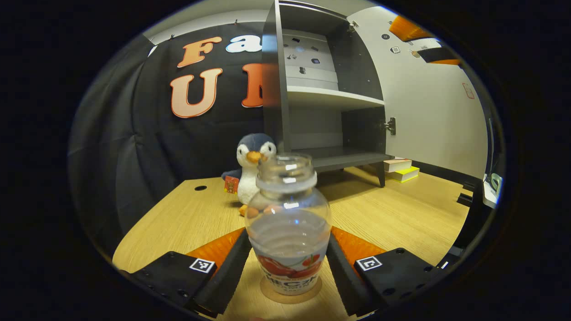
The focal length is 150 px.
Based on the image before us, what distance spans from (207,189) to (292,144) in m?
0.419

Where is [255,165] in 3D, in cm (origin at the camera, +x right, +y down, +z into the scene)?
(-7.3, 1.5, 35.6)

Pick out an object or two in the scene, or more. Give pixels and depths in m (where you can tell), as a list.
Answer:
- cabinet (311, 89): 0.294 m
- round coaster (289, 299)
- toy penguin (253, 163): 0.351 m
- bottle (288, 234): 0.086 m
- wooden table (185, 221): 0.305 m

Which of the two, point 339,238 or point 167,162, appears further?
point 167,162

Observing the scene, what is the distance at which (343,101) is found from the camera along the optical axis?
0.381m

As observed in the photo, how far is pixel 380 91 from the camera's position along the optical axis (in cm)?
38.2

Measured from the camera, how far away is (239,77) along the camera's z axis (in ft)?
2.086

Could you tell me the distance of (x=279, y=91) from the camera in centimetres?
29.3

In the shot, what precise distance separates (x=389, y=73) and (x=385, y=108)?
5.68 inches

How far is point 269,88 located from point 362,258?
0.491 meters

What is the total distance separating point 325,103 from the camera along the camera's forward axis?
0.416m

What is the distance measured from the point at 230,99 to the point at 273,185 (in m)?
0.728

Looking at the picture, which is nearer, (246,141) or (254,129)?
(246,141)

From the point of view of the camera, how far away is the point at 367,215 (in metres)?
0.304

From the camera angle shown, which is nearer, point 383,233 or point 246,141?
point 383,233

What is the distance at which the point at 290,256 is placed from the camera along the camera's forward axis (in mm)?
84

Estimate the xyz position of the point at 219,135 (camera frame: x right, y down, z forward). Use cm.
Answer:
(-33.1, -14.2, 68.4)

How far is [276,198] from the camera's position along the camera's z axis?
91 millimetres
